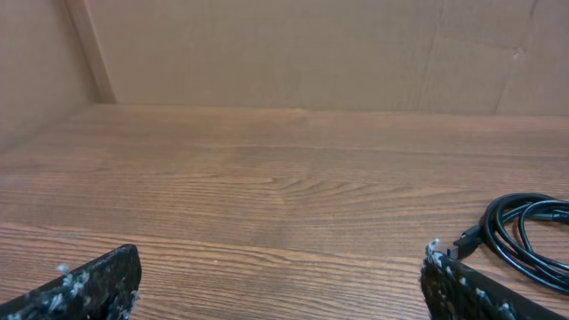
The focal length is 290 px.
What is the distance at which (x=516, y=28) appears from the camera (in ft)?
1.605

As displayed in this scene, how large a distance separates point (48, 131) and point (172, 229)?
0.436m

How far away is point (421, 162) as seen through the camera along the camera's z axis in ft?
1.407

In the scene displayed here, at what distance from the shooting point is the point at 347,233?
0.317 metres

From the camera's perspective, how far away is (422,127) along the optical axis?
524 millimetres

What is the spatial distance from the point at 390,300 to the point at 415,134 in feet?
1.090

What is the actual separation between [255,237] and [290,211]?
5.7 cm

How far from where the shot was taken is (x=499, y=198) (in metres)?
0.327

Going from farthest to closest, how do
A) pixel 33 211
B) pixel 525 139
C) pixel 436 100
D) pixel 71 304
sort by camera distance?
pixel 436 100
pixel 525 139
pixel 33 211
pixel 71 304

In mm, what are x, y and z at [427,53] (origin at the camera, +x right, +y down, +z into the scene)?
(261, -196, 528)

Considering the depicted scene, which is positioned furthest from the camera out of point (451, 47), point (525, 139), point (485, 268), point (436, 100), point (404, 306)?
point (436, 100)

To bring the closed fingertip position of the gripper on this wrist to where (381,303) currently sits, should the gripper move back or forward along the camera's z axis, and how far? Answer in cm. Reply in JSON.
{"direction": "forward", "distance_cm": 15.3}

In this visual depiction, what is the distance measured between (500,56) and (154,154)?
2.069 ft

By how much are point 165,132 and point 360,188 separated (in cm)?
37.4

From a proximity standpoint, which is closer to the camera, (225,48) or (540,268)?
(540,268)

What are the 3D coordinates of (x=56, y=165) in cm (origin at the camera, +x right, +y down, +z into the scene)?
(-36.4, 0.8, 45.5)

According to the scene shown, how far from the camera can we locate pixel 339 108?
0.607m

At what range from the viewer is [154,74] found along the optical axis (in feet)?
2.067

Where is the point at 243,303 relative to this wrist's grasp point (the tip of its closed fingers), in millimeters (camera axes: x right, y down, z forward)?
(-36, 92, 157)

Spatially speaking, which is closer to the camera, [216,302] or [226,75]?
[216,302]

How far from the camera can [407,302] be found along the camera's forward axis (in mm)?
248

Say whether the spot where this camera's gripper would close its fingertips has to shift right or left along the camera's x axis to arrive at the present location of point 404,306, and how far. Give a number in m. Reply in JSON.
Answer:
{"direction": "right", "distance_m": 0.103}

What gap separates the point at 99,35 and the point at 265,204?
0.547 metres

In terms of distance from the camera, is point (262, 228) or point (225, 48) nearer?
point (262, 228)

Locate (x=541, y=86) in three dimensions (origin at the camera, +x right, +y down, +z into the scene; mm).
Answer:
(474, -137, 529)

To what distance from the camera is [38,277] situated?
28.2 cm

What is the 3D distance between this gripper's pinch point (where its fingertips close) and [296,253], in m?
0.210
